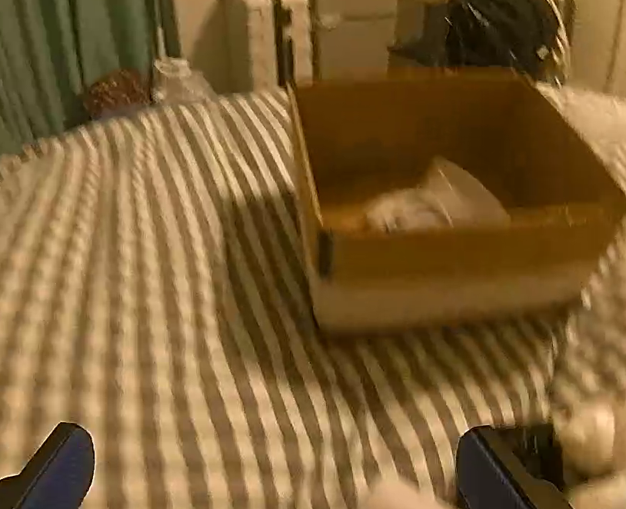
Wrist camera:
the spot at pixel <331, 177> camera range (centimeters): 42.2
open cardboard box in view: yep
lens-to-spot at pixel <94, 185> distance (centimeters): 35.8
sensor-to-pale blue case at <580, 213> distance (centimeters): not in frame
